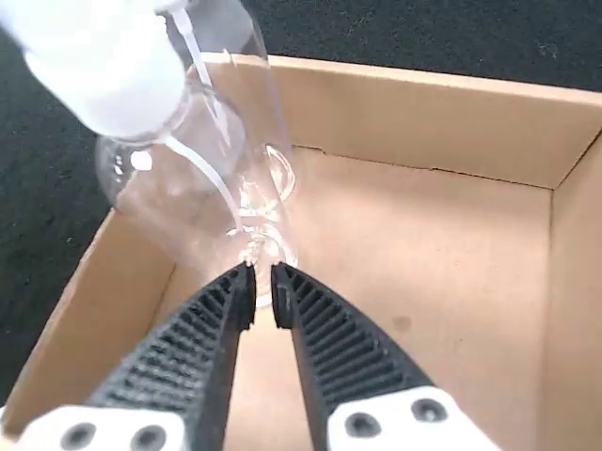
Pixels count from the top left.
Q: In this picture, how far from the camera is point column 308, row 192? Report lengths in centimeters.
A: Roughly 20.2 cm.
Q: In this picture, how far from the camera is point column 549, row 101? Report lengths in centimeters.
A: Roughly 14.5 cm.
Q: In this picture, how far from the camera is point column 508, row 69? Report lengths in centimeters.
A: Roughly 21.4 cm.
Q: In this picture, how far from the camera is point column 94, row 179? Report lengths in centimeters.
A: Roughly 22.5 cm.
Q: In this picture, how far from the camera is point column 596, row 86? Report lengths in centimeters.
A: Roughly 20.2 cm.
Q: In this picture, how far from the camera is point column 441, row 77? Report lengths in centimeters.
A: Roughly 15.5 cm.
